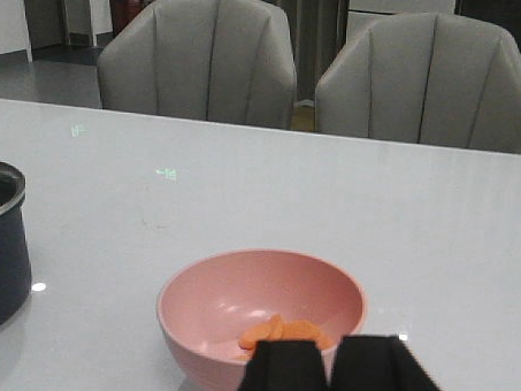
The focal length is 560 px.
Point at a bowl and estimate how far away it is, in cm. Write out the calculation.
Location: (224, 293)
Opposite edges: (166, 340), (361, 290)
Size in pixels = √((361 − 166)² + (340 − 290)²) = 201 px
True size ≈ 13.9 cm
Depth = focal length × true size / size in pixels = 560 × 13.9 / 201 = 38.7 cm
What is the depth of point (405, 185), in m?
0.738
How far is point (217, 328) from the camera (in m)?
0.416
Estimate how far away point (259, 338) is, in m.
0.407
